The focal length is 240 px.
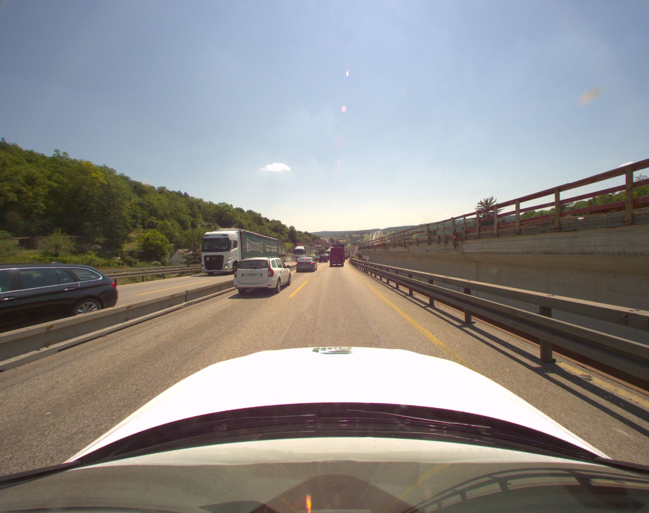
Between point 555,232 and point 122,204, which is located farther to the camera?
point 122,204

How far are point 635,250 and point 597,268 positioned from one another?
2.02 m

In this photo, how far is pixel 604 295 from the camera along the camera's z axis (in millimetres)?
8228

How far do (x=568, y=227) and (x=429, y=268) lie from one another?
47.3ft

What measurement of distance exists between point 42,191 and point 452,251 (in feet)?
278

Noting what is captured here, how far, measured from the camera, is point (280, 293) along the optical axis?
9980 millimetres

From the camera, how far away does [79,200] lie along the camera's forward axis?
211 feet

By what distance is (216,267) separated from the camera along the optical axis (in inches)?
818

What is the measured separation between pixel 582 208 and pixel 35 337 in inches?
541

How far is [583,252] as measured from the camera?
26.0 feet

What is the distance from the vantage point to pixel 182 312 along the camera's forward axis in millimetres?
6928

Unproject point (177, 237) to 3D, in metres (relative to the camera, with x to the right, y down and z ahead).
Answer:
(-49.71, -5.77, 79.73)

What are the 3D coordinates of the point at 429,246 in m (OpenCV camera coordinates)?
(8.22, -0.73, 19.92)

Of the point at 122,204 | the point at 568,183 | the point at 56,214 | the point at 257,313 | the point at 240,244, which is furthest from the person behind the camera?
the point at 122,204

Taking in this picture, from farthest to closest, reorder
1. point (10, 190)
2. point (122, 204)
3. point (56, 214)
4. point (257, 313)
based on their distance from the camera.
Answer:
1. point (122, 204)
2. point (56, 214)
3. point (10, 190)
4. point (257, 313)

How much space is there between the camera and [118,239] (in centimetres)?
7198

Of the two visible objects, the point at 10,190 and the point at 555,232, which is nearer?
the point at 555,232

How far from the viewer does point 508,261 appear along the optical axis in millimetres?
12156

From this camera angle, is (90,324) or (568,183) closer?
(90,324)

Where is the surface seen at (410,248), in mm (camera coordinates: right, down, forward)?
(8205, -621, 24398)

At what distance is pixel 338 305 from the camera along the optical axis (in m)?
7.42

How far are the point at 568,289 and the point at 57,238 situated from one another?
257 feet

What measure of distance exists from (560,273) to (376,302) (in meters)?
8.01
